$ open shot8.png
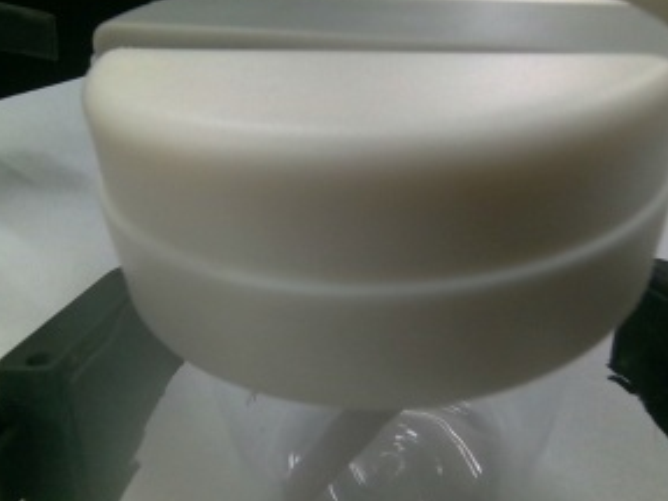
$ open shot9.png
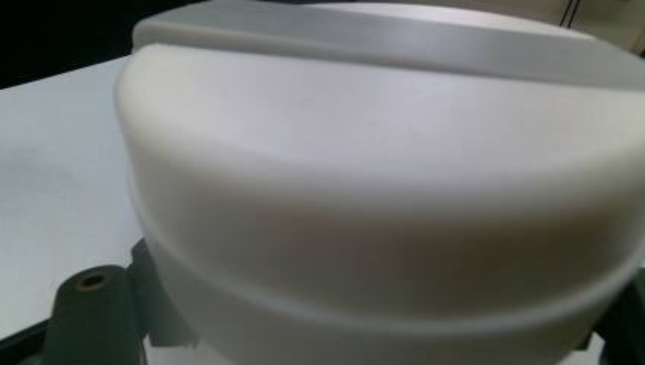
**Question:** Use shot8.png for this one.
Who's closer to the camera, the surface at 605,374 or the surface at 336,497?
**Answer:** the surface at 336,497

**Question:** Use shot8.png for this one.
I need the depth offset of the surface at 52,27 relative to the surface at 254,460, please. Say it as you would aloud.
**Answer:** twelve centimetres

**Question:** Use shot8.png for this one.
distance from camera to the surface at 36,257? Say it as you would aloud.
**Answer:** twenty-four centimetres

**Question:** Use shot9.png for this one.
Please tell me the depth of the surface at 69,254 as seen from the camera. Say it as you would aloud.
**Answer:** seventeen centimetres

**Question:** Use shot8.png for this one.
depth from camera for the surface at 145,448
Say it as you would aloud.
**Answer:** fifteen centimetres

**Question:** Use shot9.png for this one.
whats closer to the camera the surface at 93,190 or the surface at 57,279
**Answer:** the surface at 57,279

